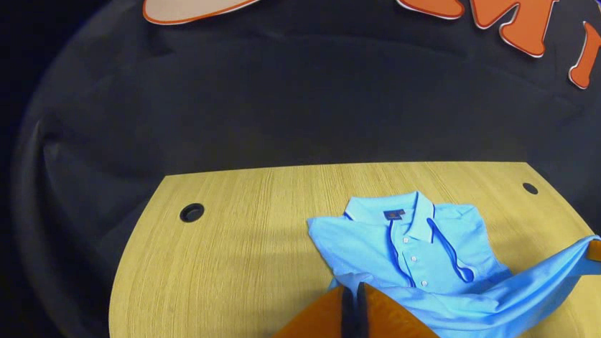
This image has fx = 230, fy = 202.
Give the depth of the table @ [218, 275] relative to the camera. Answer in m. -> 0.311m
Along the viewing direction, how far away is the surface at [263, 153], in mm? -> 520mm
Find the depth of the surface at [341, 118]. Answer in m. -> 0.435m
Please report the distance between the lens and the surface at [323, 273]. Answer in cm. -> 30.2cm
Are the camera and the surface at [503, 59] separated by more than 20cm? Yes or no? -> Yes
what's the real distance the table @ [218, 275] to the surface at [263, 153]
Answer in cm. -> 30.8cm
